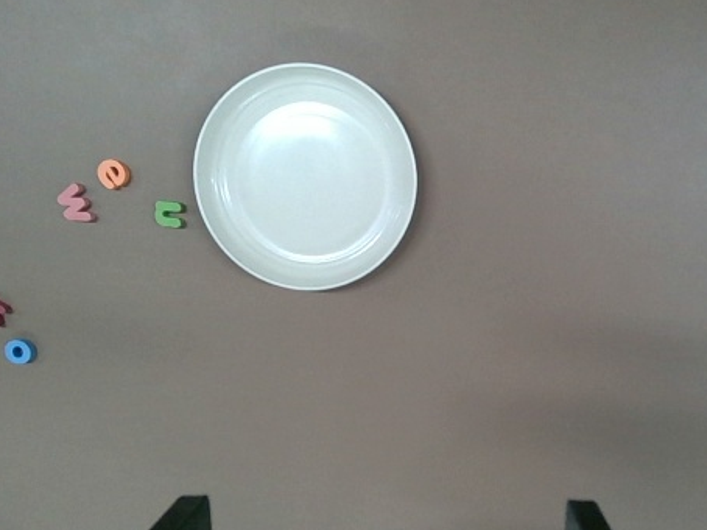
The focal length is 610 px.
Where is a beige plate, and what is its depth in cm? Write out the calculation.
Pixel: (306, 178)
Endpoints: (305, 63), (305, 290)
Size in pixels = 290 - 63 = 227 px
Real size ≈ 20.1 cm
Distance from the camera = focal length × real size / size in pixels = 610 × 20.1 / 227 = 54.0 cm
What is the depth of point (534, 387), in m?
0.60
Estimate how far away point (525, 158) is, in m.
0.55
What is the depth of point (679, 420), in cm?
60.7
